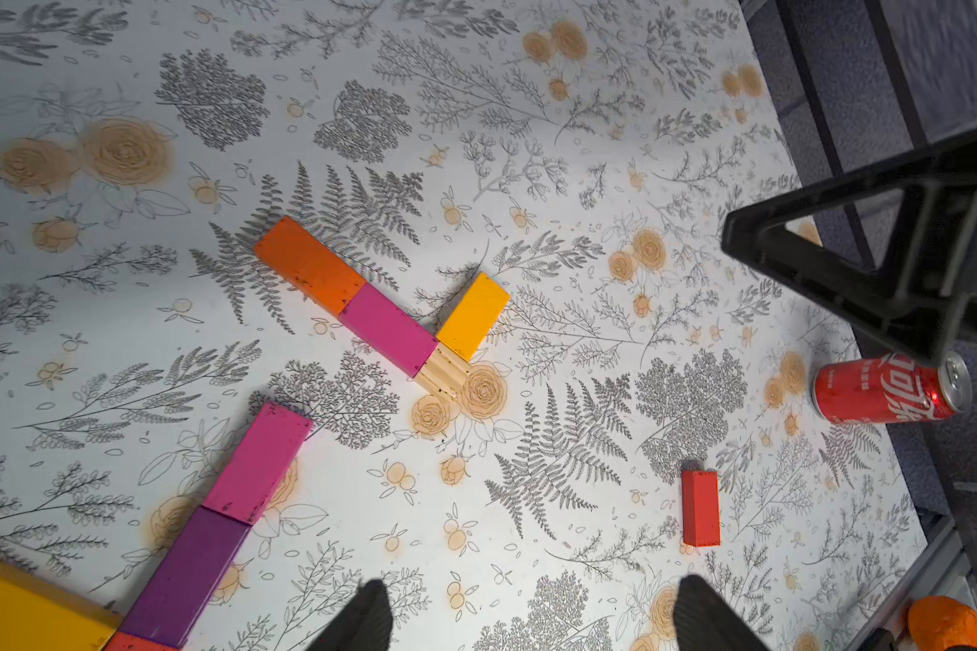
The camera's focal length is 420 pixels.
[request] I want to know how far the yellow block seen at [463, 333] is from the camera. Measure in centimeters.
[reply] The yellow block seen at [463, 333] sits about 29.8 centimeters away.
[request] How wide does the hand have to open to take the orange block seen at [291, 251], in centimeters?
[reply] 3.0 centimeters, roughly.
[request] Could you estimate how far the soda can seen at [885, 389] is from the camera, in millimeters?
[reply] The depth is 404 millimeters.
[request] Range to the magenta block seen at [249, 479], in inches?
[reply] Maybe 9.2 inches.
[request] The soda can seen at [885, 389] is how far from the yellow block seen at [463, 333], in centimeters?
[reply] Best guess: 41.0 centimeters.
